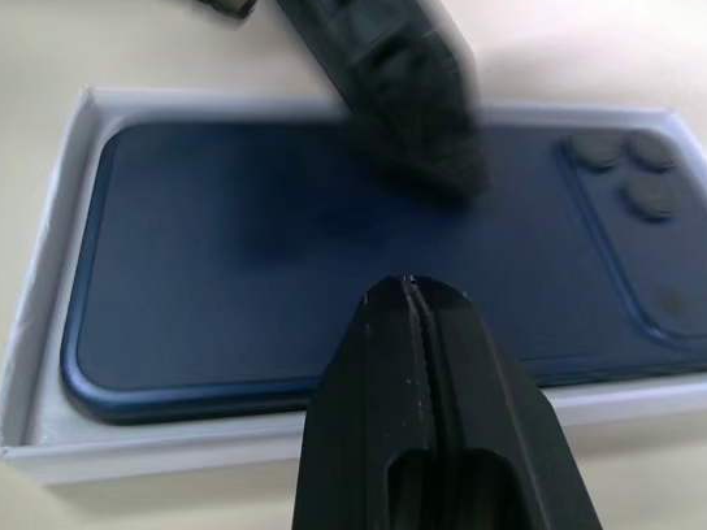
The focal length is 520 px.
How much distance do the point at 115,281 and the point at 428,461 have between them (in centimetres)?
7.1

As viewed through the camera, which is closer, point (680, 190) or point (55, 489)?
point (55, 489)

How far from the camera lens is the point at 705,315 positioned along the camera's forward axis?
11.6 centimetres

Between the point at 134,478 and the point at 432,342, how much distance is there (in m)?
0.064

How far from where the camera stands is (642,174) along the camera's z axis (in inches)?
5.50

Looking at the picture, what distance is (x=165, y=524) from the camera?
0.092 meters

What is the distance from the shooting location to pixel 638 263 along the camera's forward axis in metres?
0.122

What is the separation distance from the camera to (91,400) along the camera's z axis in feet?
0.300

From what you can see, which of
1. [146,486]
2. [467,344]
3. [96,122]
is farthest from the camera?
[96,122]

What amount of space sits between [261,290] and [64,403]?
4.2 centimetres

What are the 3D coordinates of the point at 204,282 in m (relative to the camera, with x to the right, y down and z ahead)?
(-0.029, 0.003, 0.101)

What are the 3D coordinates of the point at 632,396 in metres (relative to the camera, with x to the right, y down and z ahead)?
(0.056, 0.026, 0.101)

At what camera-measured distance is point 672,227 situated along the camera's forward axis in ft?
0.429

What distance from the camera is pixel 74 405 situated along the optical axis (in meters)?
0.096

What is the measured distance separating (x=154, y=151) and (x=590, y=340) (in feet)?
0.354

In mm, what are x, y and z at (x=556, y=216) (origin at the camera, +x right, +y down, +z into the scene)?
(51, -12, 127)

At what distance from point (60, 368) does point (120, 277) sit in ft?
0.065

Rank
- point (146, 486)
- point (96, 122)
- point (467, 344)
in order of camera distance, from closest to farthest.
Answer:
1. point (467, 344)
2. point (146, 486)
3. point (96, 122)

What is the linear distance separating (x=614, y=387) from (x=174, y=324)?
87 mm

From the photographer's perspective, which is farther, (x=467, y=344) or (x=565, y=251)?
(x=565, y=251)

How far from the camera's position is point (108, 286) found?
0.099 m

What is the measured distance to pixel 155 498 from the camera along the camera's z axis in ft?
0.308
